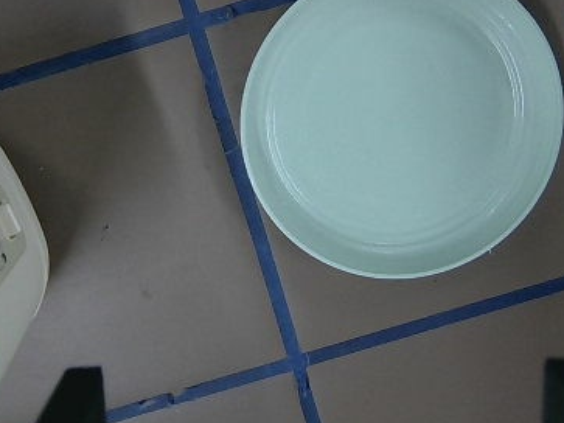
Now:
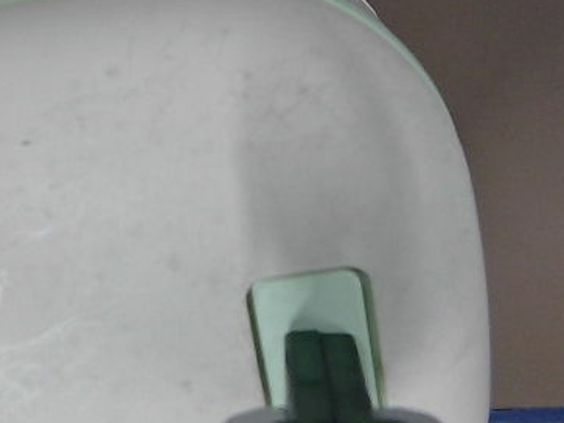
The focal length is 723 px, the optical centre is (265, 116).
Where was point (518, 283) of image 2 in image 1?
[168, 290]
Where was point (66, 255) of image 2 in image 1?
out of view
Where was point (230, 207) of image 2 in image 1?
out of view
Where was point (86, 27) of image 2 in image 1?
out of view
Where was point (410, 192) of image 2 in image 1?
out of view
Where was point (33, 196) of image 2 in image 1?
out of view
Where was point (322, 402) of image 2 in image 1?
on the gripper
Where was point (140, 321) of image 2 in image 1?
out of view
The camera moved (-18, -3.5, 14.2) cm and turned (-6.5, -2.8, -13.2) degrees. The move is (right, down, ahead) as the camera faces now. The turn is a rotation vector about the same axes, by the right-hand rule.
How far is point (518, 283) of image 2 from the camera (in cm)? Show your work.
In image 1: (168, 290)
Lens distortion: small
Without the rotation = (168, 290) rotated by (6.5, 2.8, 13.2) degrees = (178, 183)
Disparity in x = 178 - 518 = -340 px
Pixels from centre = 178 - 265 = -87 px
Depth = (focal length · move right - pixels from centre · move ahead) / disparity = (723 · (-18) - (-87) · 14.2) / (-340) = (-13014 - (-1235.4)) / (-340) = -11778.6 / (-340) = 34.6 cm
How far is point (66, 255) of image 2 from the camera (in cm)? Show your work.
In image 1: out of view, so can't triangulate
Depth by eye ≈ 14.8 cm
